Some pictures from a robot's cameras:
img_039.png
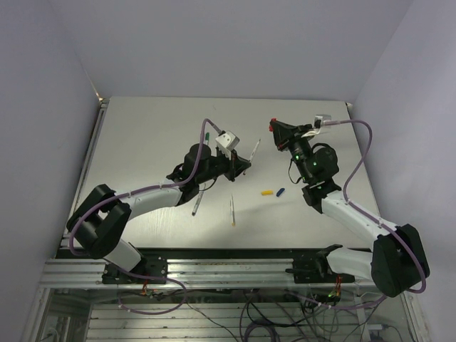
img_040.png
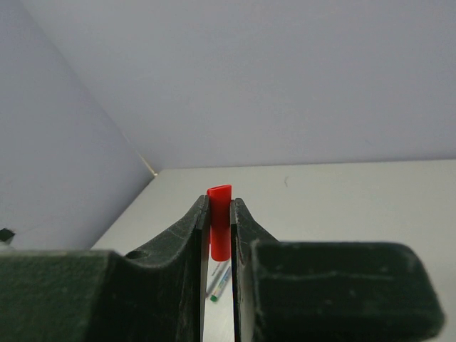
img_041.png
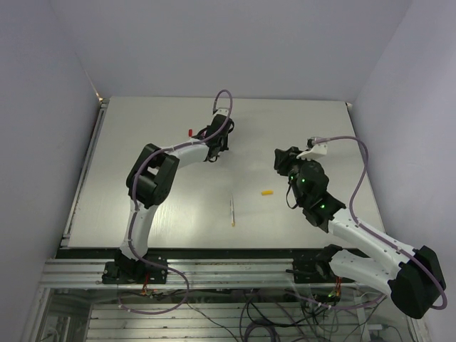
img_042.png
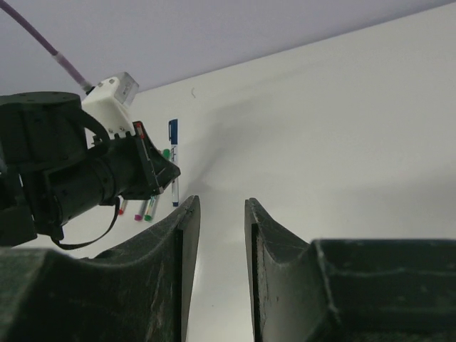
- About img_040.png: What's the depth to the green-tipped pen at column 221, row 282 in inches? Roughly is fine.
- Around 19 inches.
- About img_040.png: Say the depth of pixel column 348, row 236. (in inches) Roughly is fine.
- Around 18 inches.
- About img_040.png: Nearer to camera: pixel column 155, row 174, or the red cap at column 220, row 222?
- The red cap at column 220, row 222.
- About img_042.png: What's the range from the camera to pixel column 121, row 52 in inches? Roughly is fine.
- Around 24 inches.
